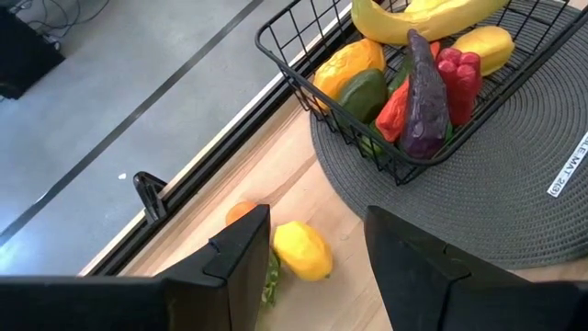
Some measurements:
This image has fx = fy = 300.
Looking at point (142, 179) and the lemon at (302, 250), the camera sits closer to the lemon at (302, 250).
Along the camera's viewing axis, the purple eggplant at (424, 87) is two hundred seventy-one millimetres out.
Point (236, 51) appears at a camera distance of one thousand seven hundred forty-four millimetres.
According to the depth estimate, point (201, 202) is three hundred eighty-two millimetres from the camera.
